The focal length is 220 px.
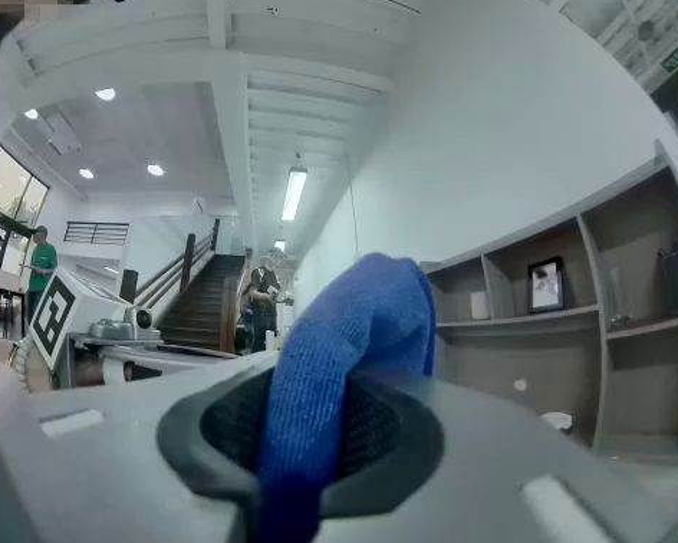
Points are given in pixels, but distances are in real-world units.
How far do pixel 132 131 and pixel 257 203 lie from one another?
2138 mm

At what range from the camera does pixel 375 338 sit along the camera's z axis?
0.10m

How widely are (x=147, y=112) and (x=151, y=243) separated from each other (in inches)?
80.56

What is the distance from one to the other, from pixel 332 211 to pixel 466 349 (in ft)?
7.60

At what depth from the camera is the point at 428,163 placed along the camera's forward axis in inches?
43.27

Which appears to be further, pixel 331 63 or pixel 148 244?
pixel 148 244

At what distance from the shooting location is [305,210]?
134.46 inches

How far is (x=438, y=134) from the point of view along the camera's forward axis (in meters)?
0.99

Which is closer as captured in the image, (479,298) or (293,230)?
(479,298)

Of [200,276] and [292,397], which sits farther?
[200,276]

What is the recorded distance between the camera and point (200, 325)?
124.96 inches

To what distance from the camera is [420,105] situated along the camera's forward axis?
108.8 centimetres

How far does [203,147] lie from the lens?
2.32 m

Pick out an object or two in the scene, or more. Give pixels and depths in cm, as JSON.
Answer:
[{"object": "cloth", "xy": [341, 368], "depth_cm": 8.2}]

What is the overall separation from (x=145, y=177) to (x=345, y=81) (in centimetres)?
357.0

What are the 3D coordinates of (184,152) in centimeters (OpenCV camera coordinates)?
(-218.8, -167.5, 232.7)

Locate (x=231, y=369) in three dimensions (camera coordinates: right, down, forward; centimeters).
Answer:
(-4.5, 4.4, 8.4)

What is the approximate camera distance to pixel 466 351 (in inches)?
33.13
